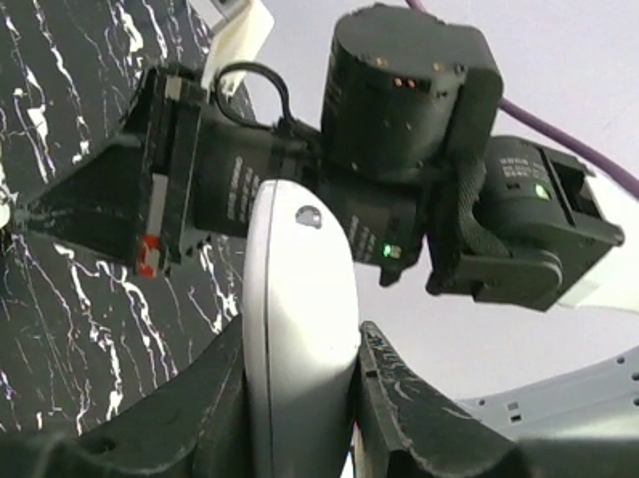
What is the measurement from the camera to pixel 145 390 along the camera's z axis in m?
0.40

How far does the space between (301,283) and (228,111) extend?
0.22m

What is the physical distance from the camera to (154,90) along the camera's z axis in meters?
0.29

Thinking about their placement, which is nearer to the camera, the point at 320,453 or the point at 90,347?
the point at 320,453

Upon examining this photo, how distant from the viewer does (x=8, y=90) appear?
1.190 ft

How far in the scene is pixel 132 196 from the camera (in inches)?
12.23

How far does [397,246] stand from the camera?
29.7 cm

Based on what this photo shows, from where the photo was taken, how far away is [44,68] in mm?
403

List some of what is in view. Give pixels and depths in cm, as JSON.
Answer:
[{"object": "remote control", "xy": [296, 328], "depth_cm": 10.3}]

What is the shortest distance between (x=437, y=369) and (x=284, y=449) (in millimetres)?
762

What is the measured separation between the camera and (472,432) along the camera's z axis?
81 millimetres

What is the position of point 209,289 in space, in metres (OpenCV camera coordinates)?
(-0.093, 0.043, 0.528)

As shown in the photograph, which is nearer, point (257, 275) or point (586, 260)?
point (257, 275)

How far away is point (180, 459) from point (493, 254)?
0.24m

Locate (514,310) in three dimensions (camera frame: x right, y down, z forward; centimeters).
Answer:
(25.1, 9.2, 80.7)

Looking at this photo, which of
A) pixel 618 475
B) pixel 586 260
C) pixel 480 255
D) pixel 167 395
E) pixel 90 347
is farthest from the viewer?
pixel 90 347

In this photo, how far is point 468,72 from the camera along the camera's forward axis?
0.803 feet

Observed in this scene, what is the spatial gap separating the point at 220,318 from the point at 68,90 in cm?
21.9
